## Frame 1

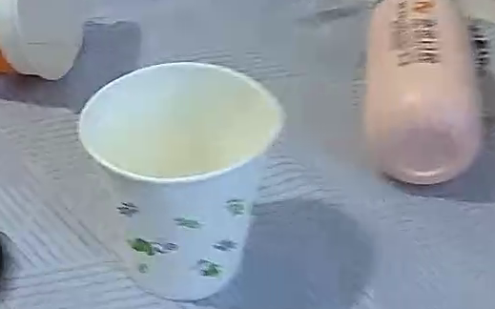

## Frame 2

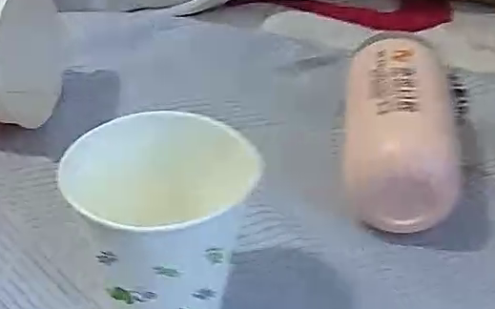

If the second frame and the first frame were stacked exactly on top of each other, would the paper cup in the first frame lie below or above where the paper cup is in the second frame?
above
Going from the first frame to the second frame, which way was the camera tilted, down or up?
up
